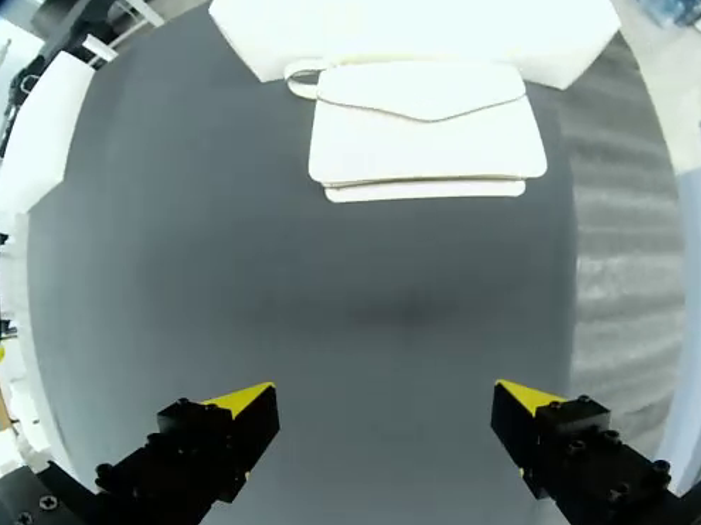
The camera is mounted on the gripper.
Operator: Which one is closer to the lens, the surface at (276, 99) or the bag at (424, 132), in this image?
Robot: The bag at (424, 132)
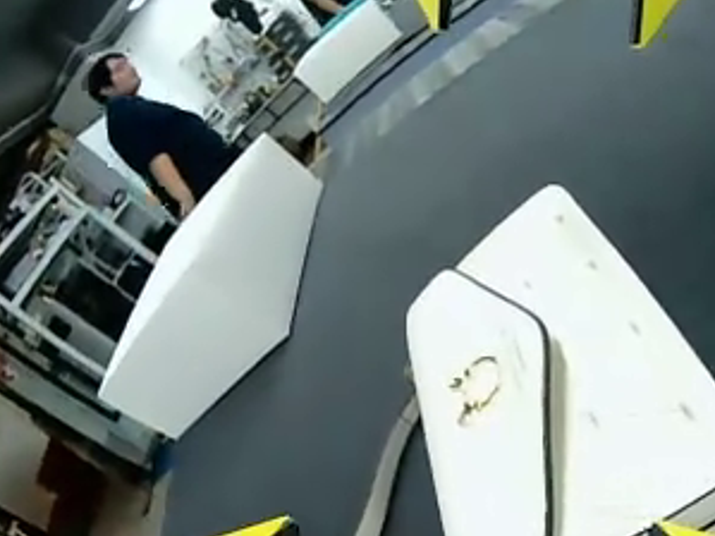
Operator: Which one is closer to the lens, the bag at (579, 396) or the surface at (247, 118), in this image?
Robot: The bag at (579, 396)
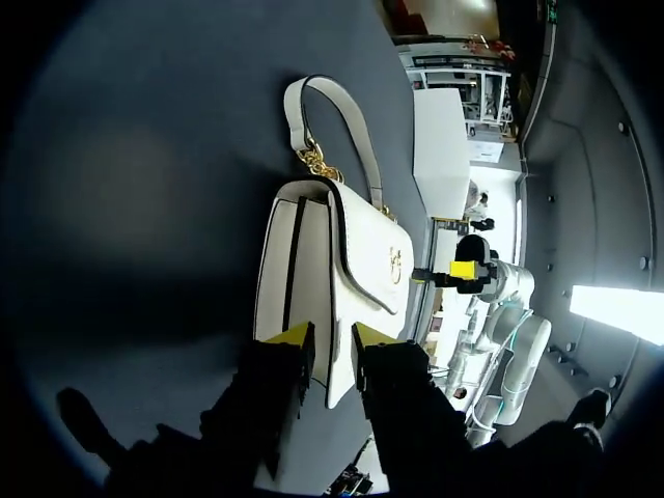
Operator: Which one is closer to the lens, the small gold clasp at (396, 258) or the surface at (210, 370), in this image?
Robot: The surface at (210, 370)
